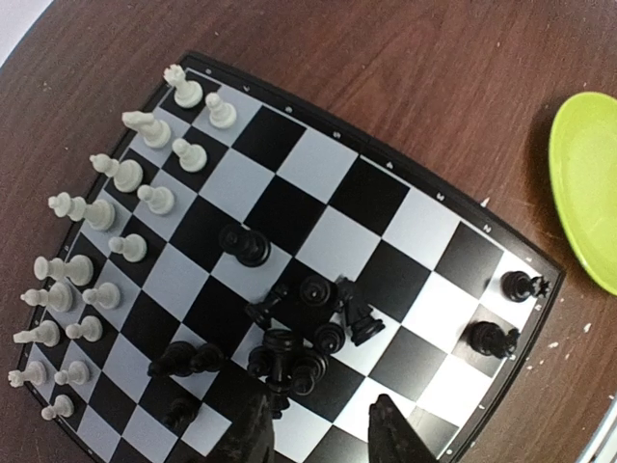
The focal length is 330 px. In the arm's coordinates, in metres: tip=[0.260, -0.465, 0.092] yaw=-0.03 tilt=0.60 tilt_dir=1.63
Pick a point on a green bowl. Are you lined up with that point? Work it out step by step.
Green bowl: pixel (583, 132)
Where the gripper would land if it went straight down: (327, 370)
Gap right in the picture ~ 0.188 m
Gap up in the picture ~ 0.145 m
Picture right, in the arm's axes = (cos(yaw), sin(yaw)) = (cos(-0.03), sin(-0.03)) = (1.000, -0.030)
Picture up, in the arm's axes = (-sin(yaw), cos(yaw)) = (0.030, 1.000)
Move = gap right * picture right + gap up * picture up = 0.188 * (1.000, -0.030) + 0.145 * (0.030, 1.000) = (0.192, 0.139) m
Goal = tip + move = (0.260, -0.465) + (0.192, 0.139) = (0.452, -0.326) m
Length of the move = sqrt(0.192**2 + 0.139**2) = 0.237 m
Lined up (within 0.02 m)? 0.237 >= 0.02, so no
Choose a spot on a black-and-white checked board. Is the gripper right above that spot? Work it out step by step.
Black-and-white checked board: pixel (343, 206)
Where the gripper would land if it went straight down: (327, 370)
Gap right in the picture ~ 0.008 m
Gap up in the picture ~ 0.081 m
Picture right, in the arm's axes = (cos(yaw), sin(yaw)) = (cos(-0.03), sin(-0.03)) = (1.000, -0.030)
Picture up, in the arm's axes = (-sin(yaw), cos(yaw)) = (0.030, 1.000)
Move = gap right * picture right + gap up * picture up = 0.008 * (1.000, -0.030) + 0.081 * (0.030, 1.000) = (0.010, 0.081) m
Goal = tip + move = (0.260, -0.465) + (0.010, 0.081) = (0.270, -0.384) m
Length of the move = sqrt(0.010**2 + 0.081**2) = 0.082 m
Lined up (within 0.02 m)? 0.082 >= 0.02, so no
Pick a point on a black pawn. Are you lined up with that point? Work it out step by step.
Black pawn: pixel (174, 362)
Where the gripper would land if it went straight down: (327, 370)
Gap right in the picture ~ -0.074 m
Gap up in the picture ~ 0.002 m
Picture right, in the arm's axes = (cos(yaw), sin(yaw)) = (cos(-0.03), sin(-0.03)) = (1.000, -0.030)
Picture up, in the arm's axes = (-sin(yaw), cos(yaw)) = (0.030, 1.000)
Move = gap right * picture right + gap up * picture up = -0.074 * (1.000, -0.030) + 0.002 * (0.030, 1.000) = (-0.074, 0.004) m
Goal = tip + move = (0.260, -0.465) + (-0.074, 0.004) = (0.186, -0.461) m
Length of the move = sqrt((-0.074)**2 + 0.004**2) = 0.074 m
Lined up (within 0.02 m)? 0.074 >= 0.02, so no
